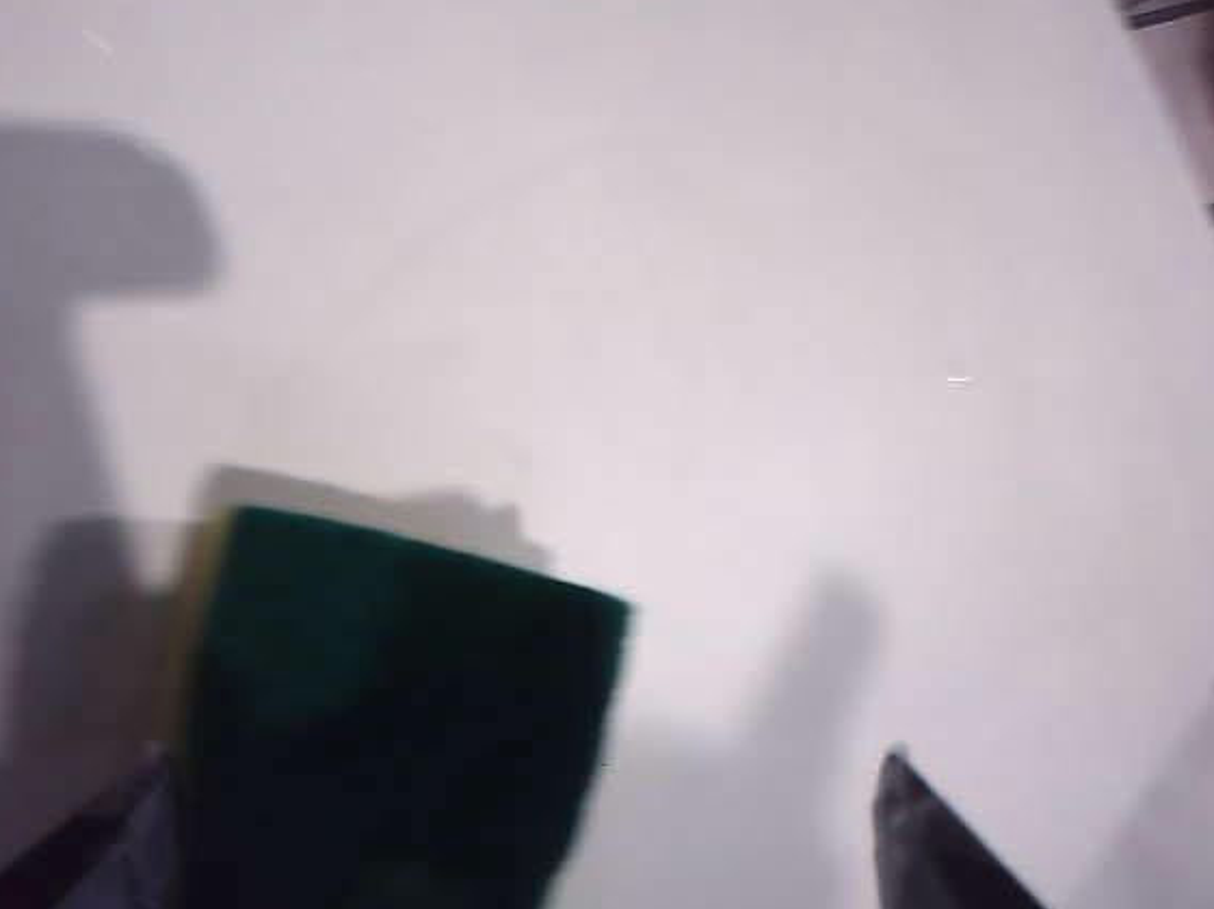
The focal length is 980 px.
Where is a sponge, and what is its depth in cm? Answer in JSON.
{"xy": [397, 721], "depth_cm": 14.2}
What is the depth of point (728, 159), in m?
0.258
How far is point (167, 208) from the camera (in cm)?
16.7
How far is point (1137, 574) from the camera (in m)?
0.332
